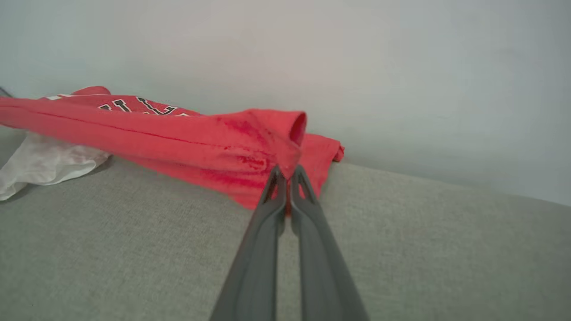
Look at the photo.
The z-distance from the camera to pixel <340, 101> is 34.1 centimetres.
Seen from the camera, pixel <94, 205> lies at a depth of 20.8 centimetres.
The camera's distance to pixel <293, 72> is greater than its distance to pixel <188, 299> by 16.6 centimetres.
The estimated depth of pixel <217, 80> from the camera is 36.5 centimetres.
